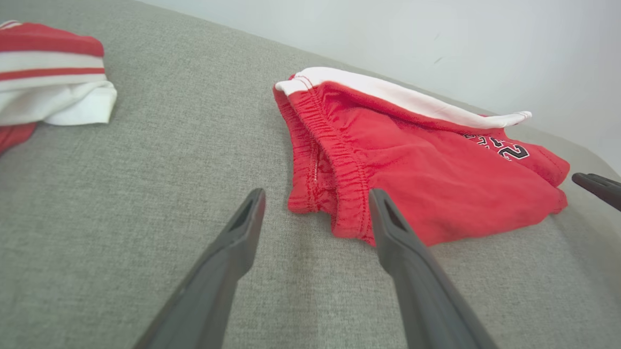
* **depth to the spot at column 575, row 230 (centimetres):** 24
* **the spot at column 87, row 18 camera range (centimetres):** 22
* **the spot at column 68, row 13 distance from viewpoint (centimetres):** 22
* **the spot at column 342, row 149 camera distance (centimetres):** 14
* **estimated depth of the spot at column 285, row 141 (centimetres):** 18
